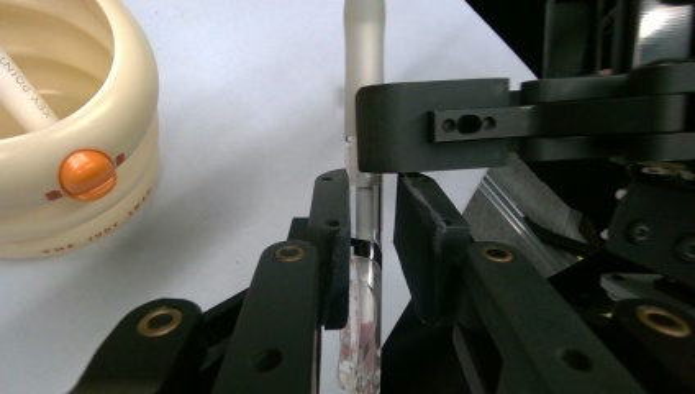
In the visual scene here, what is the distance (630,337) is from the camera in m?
0.058

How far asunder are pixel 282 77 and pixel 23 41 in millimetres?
152

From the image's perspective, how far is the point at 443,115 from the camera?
0.091m

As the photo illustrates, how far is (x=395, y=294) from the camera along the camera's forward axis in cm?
25.5

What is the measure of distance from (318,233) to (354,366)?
0.048 metres

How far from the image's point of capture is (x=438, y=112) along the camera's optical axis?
9.1 centimetres

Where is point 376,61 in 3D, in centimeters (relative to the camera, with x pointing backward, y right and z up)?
(-9.1, 0.7, 3.5)

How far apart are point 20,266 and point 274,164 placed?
0.142 m

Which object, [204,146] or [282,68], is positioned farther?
[282,68]

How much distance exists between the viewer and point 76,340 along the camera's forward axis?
167mm

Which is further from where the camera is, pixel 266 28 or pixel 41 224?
pixel 266 28

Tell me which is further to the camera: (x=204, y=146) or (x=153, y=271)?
(x=204, y=146)

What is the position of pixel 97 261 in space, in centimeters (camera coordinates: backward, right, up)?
(-18.2, -12.9, -3.3)

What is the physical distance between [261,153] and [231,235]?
0.062m

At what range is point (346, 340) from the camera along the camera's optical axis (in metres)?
0.099

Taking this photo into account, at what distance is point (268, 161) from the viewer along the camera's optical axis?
246 mm

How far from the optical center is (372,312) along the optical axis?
9.7 centimetres

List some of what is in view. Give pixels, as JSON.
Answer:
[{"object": "clear pen", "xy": [363, 271]}]
